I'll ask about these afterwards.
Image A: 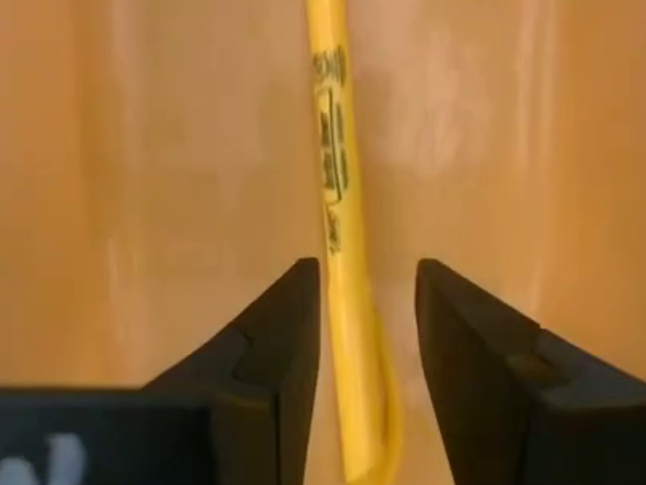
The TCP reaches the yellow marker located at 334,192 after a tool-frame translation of 1 cm to the left, 1 cm up and 2 cm forward.
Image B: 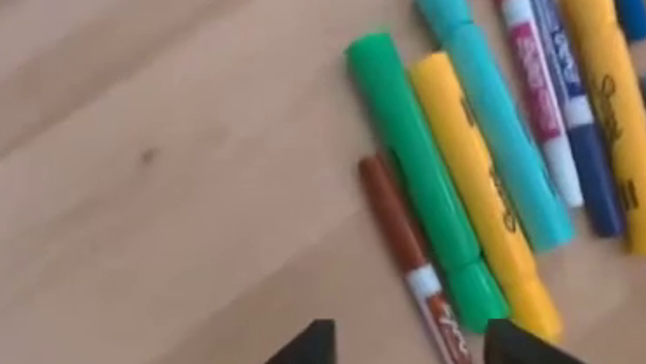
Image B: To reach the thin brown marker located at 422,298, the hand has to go right.
